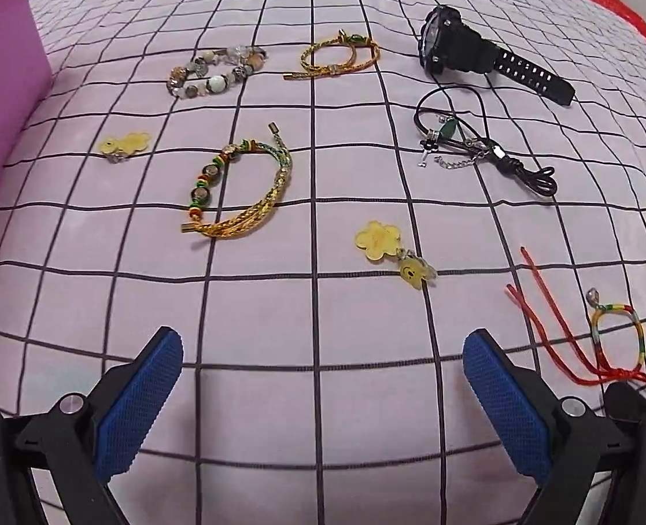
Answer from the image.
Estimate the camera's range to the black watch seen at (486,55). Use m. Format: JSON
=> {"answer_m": 0.204}
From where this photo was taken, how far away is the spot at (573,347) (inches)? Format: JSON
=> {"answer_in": 5.4}
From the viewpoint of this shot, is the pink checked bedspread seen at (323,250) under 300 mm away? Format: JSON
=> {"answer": true}
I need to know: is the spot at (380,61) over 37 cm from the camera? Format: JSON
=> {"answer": false}
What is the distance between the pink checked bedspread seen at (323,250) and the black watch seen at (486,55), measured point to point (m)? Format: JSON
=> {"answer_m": 0.190}
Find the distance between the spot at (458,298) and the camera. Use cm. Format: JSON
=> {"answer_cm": 14.8}
